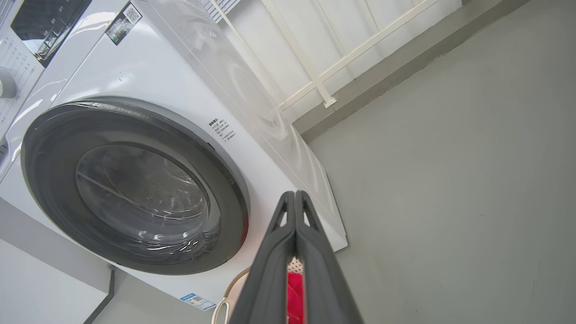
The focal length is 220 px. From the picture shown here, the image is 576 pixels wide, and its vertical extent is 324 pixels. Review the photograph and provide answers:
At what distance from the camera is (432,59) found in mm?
1108

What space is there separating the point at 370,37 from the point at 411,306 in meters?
1.373

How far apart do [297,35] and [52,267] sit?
2239 mm

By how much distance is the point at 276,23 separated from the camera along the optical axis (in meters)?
1.217

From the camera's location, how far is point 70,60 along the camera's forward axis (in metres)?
0.362

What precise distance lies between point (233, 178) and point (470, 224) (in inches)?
22.11

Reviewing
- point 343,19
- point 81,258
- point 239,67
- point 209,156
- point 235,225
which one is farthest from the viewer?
point 81,258

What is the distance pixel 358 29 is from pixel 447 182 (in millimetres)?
1064

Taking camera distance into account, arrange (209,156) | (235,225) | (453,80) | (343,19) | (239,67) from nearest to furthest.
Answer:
(209,156)
(235,225)
(239,67)
(453,80)
(343,19)

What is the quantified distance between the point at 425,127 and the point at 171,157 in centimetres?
87.2

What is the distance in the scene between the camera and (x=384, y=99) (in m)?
1.171

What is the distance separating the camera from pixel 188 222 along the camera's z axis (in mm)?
627

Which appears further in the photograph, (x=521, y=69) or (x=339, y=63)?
(x=339, y=63)

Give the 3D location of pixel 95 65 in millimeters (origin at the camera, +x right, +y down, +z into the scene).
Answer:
(-331, -199, 370)

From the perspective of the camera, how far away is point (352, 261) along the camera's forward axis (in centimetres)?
63.6

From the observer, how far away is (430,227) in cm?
56.6

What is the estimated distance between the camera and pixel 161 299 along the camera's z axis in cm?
115.7

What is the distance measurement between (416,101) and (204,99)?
3.153 ft

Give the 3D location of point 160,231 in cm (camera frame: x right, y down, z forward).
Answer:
(-36.8, 15.1, 64.2)

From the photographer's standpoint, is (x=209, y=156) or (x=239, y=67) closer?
(x=209, y=156)

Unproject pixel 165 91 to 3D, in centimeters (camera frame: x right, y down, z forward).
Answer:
(-21.9, -16.3, 39.7)

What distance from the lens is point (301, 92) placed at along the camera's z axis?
1.332 metres

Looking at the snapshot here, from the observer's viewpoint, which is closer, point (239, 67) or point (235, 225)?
point (235, 225)
